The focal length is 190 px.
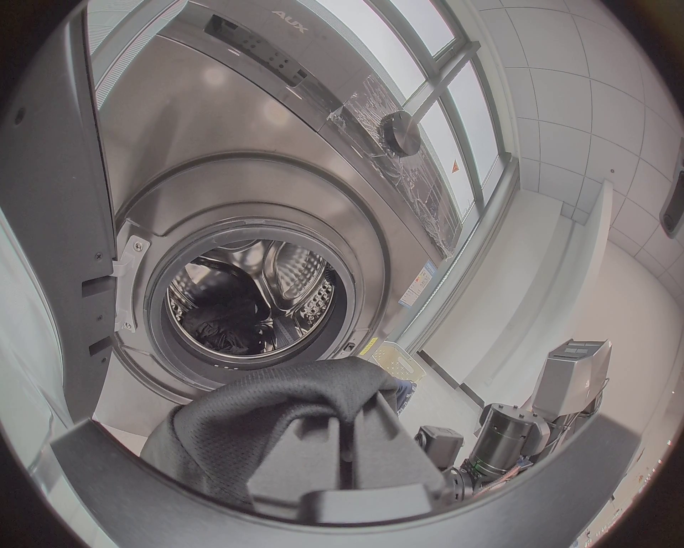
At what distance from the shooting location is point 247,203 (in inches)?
6.77

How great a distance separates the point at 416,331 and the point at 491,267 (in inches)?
49.76

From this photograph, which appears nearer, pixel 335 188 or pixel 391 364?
pixel 335 188

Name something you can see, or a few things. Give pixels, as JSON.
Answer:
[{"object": "cloth", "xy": [271, 414]}]

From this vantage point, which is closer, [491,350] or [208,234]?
[208,234]

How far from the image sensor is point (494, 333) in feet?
5.785

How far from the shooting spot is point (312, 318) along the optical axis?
58.1cm

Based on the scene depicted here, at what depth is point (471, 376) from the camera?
1.888 metres

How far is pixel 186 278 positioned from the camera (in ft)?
1.352

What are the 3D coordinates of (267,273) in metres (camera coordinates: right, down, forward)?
(-0.215, -0.002, 0.511)

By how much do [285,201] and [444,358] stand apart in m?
2.580

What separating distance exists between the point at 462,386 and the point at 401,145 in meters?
2.812

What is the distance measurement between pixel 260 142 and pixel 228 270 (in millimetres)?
409

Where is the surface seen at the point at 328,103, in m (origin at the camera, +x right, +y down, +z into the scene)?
(-0.014, -0.169, 0.143)

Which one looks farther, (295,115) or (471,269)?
(471,269)

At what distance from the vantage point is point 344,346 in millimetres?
363

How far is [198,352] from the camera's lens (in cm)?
26.9

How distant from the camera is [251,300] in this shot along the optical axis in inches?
20.79
